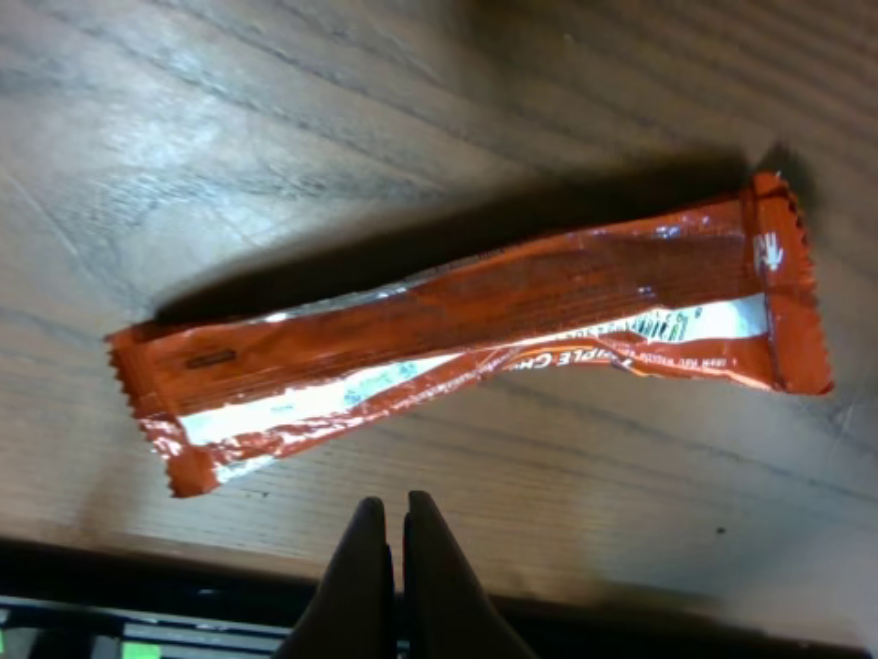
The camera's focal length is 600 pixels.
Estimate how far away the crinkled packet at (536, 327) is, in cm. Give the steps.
Actual span ≈ 16.8 cm
Endpoints: (130, 398), (813, 280)
Apparent span = sqrt((813 - 130)^2 + (398 - 280)^2) = 693 px
Distance = focal length * actual span / apparent span = 600 * 16.8 / 693 = 14.5 cm
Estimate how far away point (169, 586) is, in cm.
25.8
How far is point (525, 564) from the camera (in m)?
0.262
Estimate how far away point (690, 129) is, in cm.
13.3
